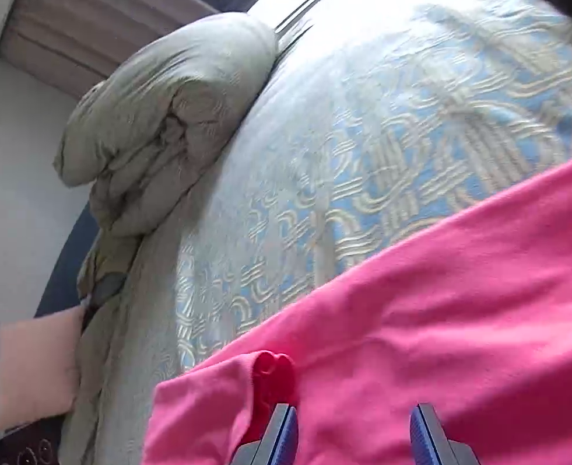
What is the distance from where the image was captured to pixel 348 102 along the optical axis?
13.98 inches

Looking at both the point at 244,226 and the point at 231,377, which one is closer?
the point at 231,377

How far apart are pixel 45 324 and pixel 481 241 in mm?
1328

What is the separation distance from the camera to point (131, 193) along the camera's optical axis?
105.3 centimetres

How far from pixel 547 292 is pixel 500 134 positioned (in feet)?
0.342

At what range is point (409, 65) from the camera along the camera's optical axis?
293mm

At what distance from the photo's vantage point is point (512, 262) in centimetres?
11.1

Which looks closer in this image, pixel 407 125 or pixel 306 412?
pixel 306 412

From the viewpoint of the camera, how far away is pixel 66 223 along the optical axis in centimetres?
153.3

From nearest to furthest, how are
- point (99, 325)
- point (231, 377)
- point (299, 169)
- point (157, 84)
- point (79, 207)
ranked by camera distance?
point (231, 377)
point (299, 169)
point (157, 84)
point (99, 325)
point (79, 207)

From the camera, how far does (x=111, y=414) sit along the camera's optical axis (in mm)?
664

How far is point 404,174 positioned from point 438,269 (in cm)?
9.6

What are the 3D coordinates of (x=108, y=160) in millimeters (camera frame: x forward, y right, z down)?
(881, -480, -216)

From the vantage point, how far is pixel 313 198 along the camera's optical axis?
0.988 ft

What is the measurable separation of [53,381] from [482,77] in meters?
1.231

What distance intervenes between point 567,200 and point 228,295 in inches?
12.36

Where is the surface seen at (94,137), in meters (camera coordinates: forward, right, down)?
(0.804, -0.489, -0.265)

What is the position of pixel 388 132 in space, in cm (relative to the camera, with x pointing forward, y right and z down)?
(25.7, 7.3, -7.7)

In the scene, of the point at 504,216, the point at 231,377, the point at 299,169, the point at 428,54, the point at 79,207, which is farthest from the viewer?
the point at 79,207

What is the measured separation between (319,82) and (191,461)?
470mm

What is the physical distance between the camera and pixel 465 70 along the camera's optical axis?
220mm

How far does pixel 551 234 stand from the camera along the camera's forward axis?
0.103 m
